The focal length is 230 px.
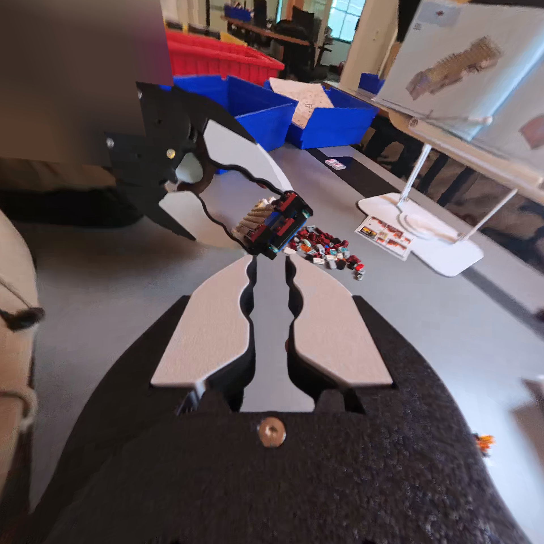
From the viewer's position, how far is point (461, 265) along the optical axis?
0.408m

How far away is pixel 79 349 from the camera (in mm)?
202

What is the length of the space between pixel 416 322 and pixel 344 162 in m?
0.487

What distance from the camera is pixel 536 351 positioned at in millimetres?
315

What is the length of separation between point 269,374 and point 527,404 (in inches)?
11.82

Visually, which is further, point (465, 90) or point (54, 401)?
point (465, 90)

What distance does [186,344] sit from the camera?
74mm

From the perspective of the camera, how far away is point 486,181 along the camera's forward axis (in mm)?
3137

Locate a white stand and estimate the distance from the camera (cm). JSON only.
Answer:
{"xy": [435, 244], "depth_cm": 43.5}

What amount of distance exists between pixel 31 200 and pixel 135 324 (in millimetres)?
225

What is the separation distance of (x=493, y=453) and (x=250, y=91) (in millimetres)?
781

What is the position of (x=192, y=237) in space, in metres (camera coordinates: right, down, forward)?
(-0.069, -0.030, 0.198)

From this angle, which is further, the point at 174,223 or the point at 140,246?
the point at 140,246

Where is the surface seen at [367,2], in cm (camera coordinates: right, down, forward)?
(151.0, -423.9, 359.2)

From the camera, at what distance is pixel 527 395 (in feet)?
0.878

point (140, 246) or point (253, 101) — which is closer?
point (140, 246)

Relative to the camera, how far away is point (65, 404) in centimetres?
17.6

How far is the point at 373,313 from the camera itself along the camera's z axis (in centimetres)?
8.6
